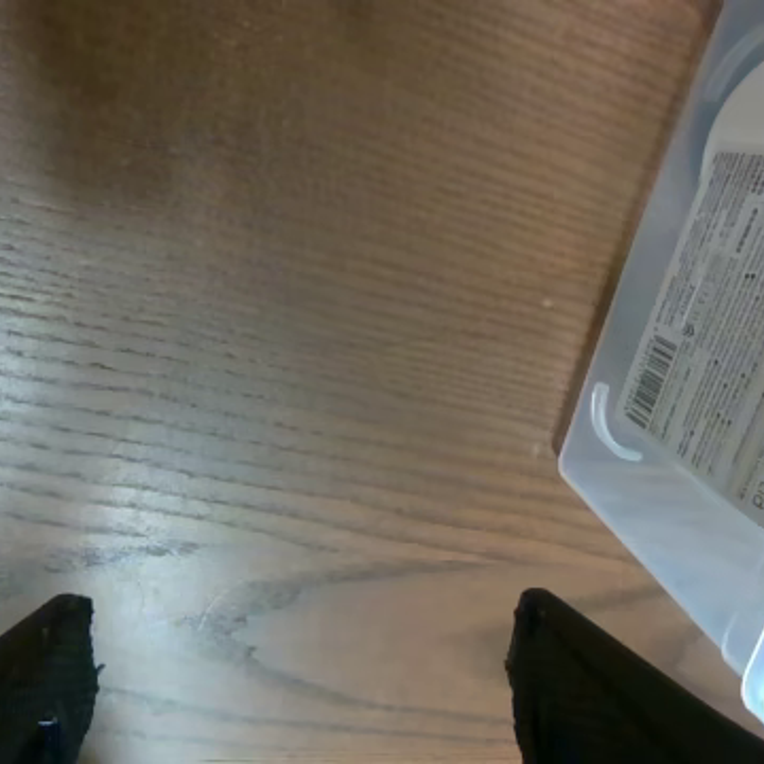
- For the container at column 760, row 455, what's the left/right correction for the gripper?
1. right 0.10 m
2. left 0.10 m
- 1
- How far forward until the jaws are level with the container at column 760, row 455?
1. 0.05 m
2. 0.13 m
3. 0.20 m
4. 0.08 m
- 1
